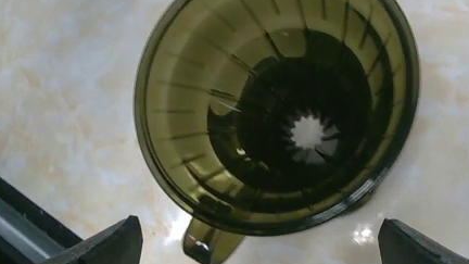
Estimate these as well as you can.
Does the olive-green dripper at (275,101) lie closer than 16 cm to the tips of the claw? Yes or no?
yes

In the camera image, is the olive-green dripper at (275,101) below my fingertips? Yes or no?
no

